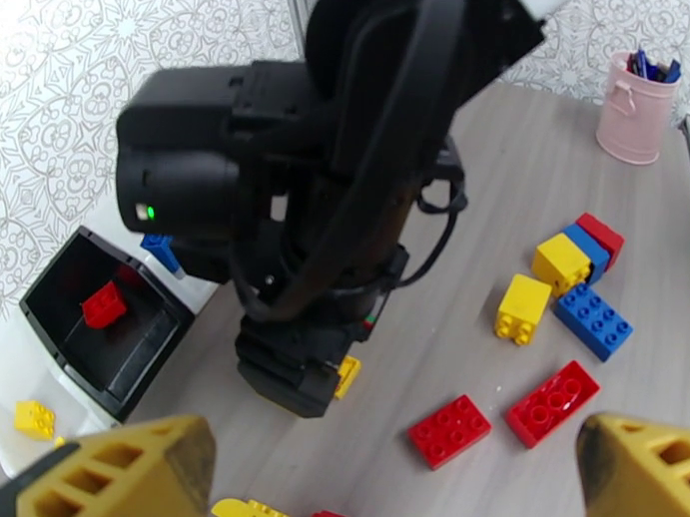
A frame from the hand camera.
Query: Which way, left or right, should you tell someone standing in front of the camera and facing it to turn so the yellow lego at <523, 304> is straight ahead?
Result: Left
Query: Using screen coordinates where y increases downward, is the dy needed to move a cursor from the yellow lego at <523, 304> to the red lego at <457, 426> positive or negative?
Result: Positive
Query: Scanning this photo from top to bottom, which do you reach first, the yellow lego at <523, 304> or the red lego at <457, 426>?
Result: The yellow lego
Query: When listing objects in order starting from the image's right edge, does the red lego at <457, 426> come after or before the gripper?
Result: Before
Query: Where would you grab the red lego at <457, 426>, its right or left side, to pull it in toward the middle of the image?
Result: Left
